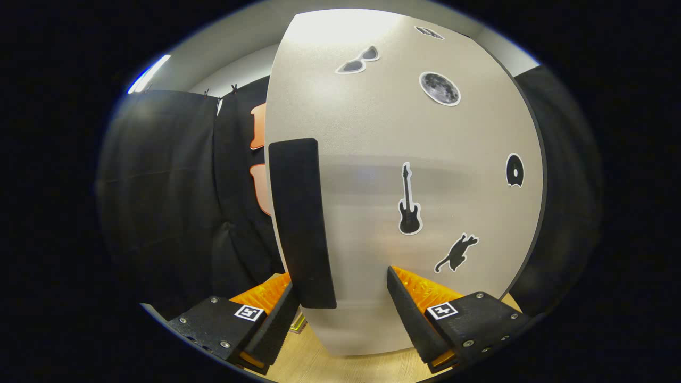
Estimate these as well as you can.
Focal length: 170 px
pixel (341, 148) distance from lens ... 12 centimetres
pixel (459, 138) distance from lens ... 12 centimetres
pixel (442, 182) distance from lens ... 13 centimetres
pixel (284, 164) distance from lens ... 10 centimetres
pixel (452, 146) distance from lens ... 12 centimetres
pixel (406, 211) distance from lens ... 13 centimetres
